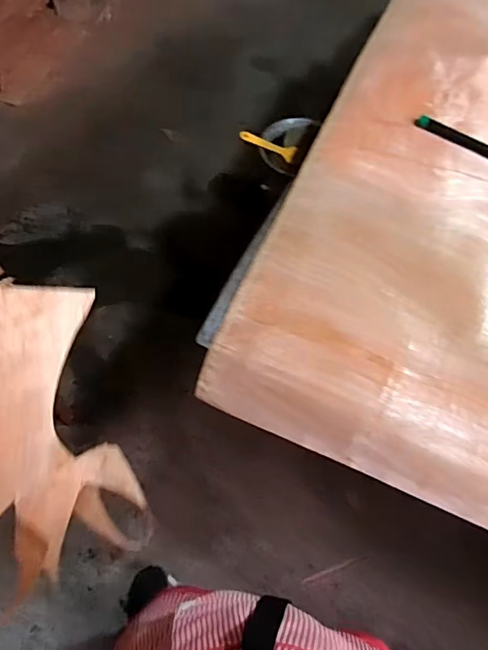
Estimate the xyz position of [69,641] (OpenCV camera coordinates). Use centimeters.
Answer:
(-44.6, 81.3, 125.1)

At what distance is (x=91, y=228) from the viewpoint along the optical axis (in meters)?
1.840

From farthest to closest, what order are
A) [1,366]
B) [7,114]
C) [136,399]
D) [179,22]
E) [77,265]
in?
1. [179,22]
2. [7,114]
3. [77,265]
4. [136,399]
5. [1,366]

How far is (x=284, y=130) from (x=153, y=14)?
5.793ft

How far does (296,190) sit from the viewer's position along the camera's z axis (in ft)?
3.201

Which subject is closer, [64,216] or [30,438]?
[30,438]

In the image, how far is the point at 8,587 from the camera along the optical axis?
131.9 cm

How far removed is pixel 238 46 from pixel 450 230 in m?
2.027

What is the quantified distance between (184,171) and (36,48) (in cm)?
93.5

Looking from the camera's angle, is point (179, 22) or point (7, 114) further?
point (179, 22)

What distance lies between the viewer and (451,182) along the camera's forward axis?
38.25 inches

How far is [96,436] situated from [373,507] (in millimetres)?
844

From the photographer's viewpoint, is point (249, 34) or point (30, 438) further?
point (249, 34)

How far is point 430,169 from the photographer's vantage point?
39.09 inches

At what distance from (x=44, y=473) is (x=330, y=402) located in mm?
450

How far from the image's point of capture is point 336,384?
32.29 inches

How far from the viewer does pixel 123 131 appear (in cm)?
257.0

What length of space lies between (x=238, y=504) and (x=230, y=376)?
0.756 metres

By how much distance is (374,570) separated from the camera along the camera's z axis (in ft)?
4.380

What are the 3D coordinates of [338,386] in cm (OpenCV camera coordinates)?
(15.2, 9.9, 82.0)

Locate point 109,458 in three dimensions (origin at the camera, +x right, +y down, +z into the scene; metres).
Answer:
(-0.179, 0.177, 0.658)

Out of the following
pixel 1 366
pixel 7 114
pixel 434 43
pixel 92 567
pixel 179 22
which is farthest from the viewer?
pixel 179 22

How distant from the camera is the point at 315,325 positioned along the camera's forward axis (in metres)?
0.852
